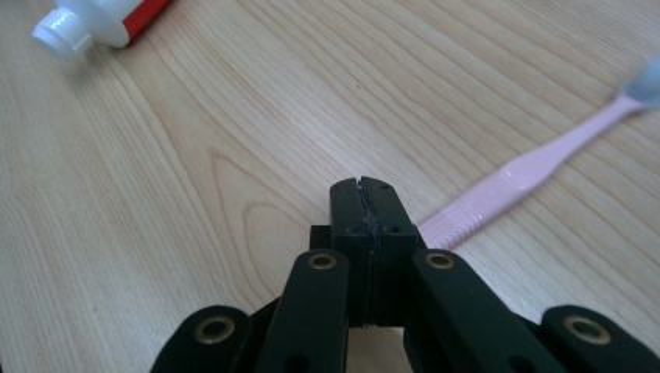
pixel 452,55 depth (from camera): 14.4 centimeters.
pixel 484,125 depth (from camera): 12.8 centimeters.
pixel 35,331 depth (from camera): 11.9 centimeters.
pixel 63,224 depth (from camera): 13.6 centimeters.
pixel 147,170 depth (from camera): 14.1 centimeters.
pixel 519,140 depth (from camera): 12.4 centimeters.
